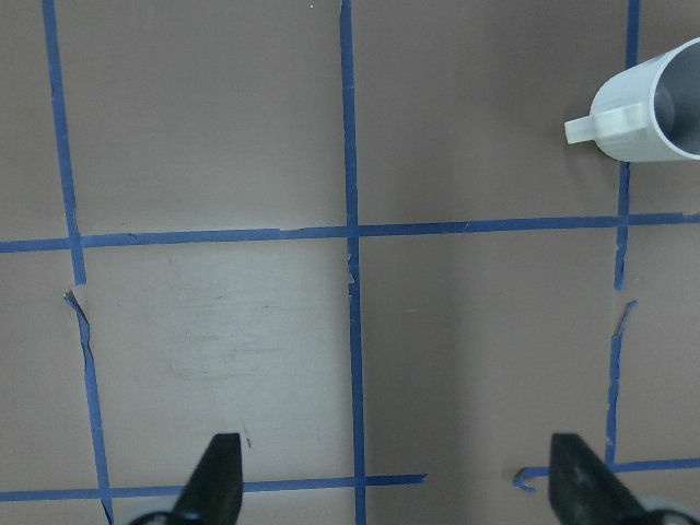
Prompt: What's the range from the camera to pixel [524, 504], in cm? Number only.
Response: 49.0

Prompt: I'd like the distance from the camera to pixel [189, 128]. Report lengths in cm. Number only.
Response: 42.5

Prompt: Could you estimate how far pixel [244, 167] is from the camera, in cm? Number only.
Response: 43.1

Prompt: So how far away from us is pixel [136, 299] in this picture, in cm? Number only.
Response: 44.7

